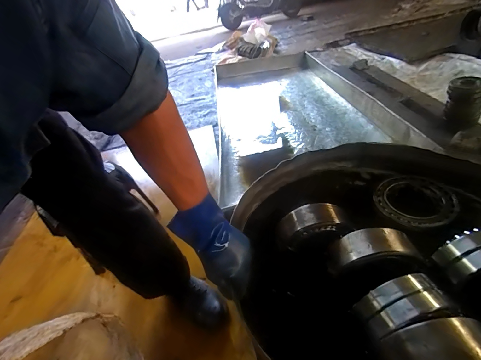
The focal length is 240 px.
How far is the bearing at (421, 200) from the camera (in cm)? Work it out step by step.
Opposite edges: (379, 183), (452, 220)
Real size ≈ 19.3 cm
Apparent size = sqrt((452 - 379)^2 + (220 - 183)^2) = 82 px
Distance from the camera = focal length * real size / apparent size = 240 * 19.3 / 82 = 56.5 cm
